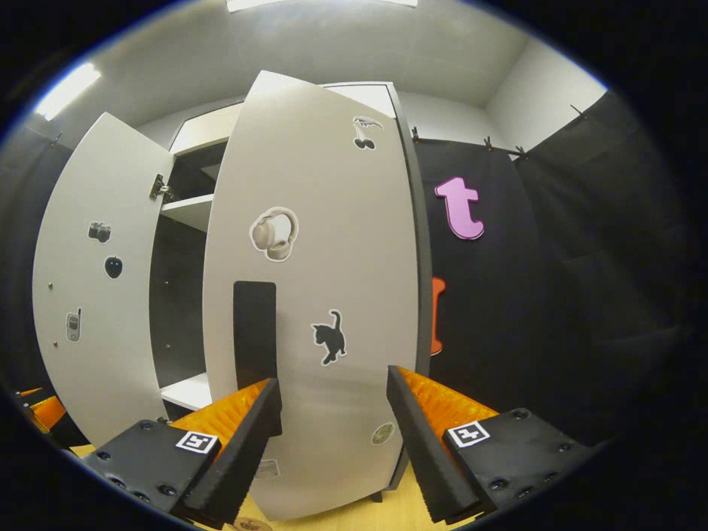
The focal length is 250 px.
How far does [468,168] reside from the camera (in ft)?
3.043

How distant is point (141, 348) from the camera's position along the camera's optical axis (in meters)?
0.312

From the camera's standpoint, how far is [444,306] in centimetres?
78.6

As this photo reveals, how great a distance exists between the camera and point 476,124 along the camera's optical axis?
1459 millimetres

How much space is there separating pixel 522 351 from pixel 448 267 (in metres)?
0.513

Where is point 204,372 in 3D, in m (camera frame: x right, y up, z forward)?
(-0.422, -0.353, 0.533)

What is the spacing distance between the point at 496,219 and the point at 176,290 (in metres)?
1.119

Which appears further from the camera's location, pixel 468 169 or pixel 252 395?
pixel 468 169

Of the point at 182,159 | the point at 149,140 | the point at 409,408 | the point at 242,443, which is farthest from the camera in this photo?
the point at 182,159

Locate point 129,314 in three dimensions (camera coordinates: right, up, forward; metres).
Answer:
(-0.416, -0.101, 0.295)

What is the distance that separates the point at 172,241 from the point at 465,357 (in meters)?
0.986

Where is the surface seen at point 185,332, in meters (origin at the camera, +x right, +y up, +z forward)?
(-0.423, -0.191, 0.479)

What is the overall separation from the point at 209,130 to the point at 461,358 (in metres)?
1.084

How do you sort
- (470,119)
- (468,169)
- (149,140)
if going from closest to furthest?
(149,140) → (468,169) → (470,119)

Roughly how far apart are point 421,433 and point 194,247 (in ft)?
2.175

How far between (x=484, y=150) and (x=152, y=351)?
5.000 feet

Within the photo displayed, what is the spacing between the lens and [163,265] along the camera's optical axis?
1.352 ft

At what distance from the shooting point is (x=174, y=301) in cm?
44.9

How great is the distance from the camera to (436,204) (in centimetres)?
87.8

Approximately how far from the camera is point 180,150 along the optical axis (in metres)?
0.394

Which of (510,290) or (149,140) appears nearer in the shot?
(149,140)

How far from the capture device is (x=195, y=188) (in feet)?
1.656

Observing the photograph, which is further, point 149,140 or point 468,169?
point 468,169
